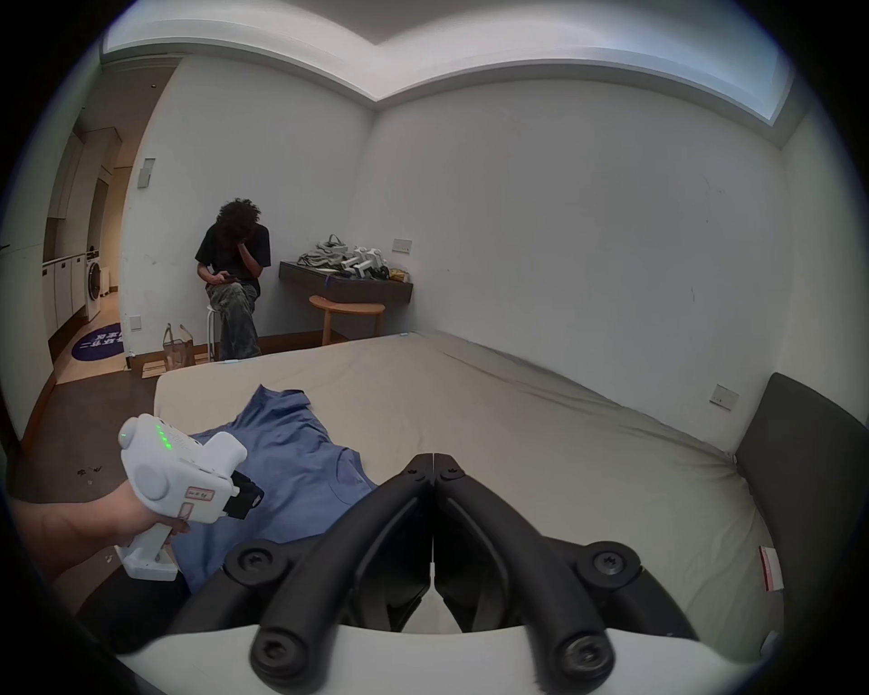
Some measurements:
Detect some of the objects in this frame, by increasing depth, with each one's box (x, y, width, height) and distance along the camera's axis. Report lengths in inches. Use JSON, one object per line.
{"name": "blue shirt", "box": [172, 385, 204, 207], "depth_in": 15.9}
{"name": "wooden stool", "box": [309, 295, 76, 51], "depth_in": 48.2}
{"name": "dark wall-mounted desk", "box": [279, 261, 134, 45], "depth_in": 52.2}

